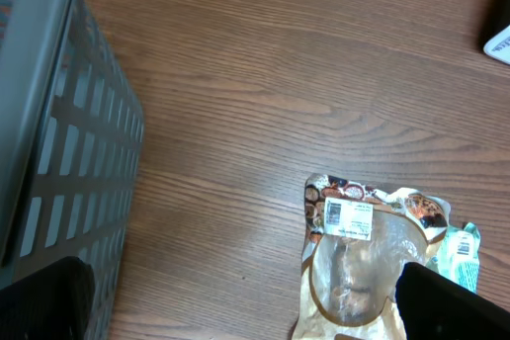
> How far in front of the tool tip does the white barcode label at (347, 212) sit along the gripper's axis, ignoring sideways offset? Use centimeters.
21.2
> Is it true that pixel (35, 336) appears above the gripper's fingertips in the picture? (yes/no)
No
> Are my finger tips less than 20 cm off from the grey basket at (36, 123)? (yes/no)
Yes
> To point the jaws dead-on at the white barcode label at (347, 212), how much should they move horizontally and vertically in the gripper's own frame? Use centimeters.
11.1 to the right, 12.5 down
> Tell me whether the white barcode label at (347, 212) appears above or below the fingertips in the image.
Above
